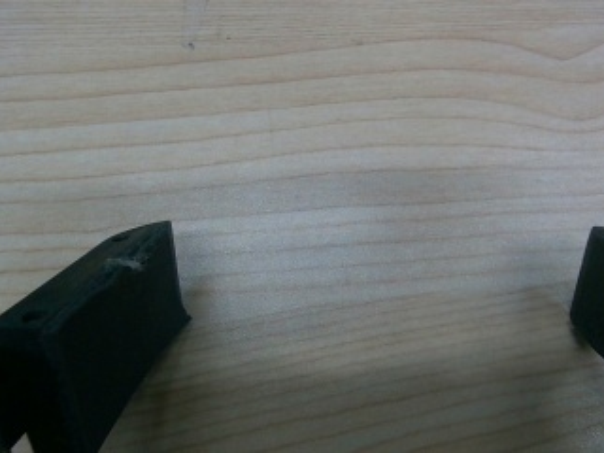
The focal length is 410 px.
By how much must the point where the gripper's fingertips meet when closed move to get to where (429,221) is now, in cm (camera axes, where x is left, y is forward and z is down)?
(-1.3, -0.7, -0.8)

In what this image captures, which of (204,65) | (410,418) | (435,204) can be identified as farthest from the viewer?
(204,65)

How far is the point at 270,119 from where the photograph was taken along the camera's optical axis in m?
0.121

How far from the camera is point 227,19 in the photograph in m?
0.140

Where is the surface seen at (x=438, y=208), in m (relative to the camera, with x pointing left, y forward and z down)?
(-0.036, 0.105, -0.005)

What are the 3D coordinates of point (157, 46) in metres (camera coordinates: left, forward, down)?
(0.047, 0.137, -0.059)

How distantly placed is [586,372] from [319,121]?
0.093 metres

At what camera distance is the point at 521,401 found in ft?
0.278

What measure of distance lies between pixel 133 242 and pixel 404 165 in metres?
0.071

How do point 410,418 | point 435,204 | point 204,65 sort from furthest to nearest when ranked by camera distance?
point 204,65 → point 435,204 → point 410,418

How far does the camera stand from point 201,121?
0.123m

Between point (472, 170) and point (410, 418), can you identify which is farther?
point (472, 170)

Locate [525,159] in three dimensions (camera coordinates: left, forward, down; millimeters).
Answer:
(-63, 110, -19)

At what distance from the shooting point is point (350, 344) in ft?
0.305

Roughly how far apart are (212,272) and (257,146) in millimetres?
38

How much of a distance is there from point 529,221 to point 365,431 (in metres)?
0.066

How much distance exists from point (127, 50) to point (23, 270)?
76 mm

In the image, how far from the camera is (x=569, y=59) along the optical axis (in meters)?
0.124

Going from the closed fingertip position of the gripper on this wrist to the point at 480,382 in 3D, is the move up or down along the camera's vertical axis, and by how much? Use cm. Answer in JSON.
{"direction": "down", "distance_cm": 2.8}

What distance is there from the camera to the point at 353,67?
5.04 inches

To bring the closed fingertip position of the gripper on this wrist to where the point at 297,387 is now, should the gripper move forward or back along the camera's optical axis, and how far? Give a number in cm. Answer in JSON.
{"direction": "back", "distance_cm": 2.1}

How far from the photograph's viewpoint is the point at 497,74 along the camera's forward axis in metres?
0.123

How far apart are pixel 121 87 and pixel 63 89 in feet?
0.059

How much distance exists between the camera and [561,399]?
84 millimetres

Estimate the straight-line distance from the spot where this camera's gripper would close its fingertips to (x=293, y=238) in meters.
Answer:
0.023

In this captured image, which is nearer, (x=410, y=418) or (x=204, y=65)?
(x=410, y=418)
